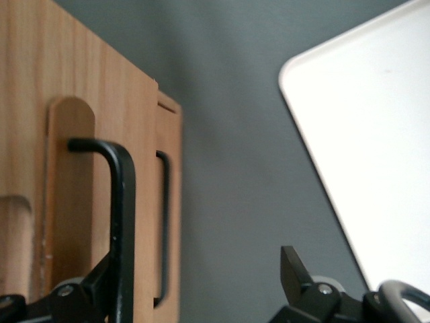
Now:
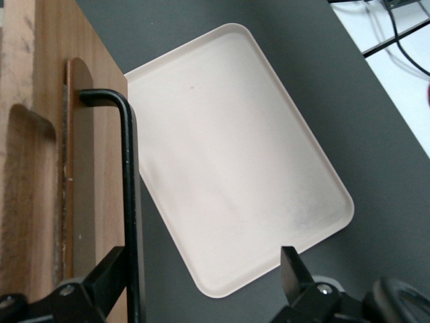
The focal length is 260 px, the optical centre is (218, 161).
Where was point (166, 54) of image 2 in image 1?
[357, 26]
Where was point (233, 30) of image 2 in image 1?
out of view
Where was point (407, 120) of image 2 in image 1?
out of view
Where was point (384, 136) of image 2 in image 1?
out of view
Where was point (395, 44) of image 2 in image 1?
out of view
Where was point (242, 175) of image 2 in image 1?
out of view
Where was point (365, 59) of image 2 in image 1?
out of view
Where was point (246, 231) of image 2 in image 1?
out of view
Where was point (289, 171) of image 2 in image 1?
out of view
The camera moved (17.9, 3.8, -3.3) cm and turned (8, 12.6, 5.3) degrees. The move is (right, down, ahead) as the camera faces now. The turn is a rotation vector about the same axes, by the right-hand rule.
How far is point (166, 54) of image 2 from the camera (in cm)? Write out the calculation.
Match in image 1: (357, 26)
Lens distortion: small
Without the rotation = (357, 26) rotated by (-8, -12.6, -5.3) degrees = (275, 70)
Disparity in x = 275 - 166 = 109 px
Pixels from centre = 275 - 218 = 57 px
Depth = (focal length * move right - pixels from centre * move ahead) / disparity = (260 * 17.9 - 57 * (-3.3)) / 109 = (4654 - (-188.1)) / 109 = 4842.1 / 109 = 44.4 cm
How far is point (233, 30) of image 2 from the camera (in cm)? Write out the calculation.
Match in image 1: out of view, so can't triangulate
Depth by eye ~ 44.4 cm
